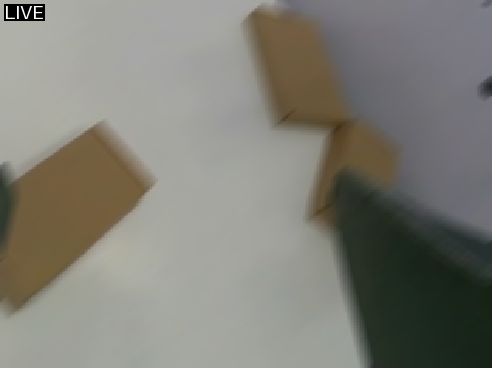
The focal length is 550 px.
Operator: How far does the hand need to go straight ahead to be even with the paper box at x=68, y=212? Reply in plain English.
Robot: Approx. 17.8 centimeters.
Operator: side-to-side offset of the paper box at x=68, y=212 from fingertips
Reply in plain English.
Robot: Best guess: 11.1 centimeters to the left.
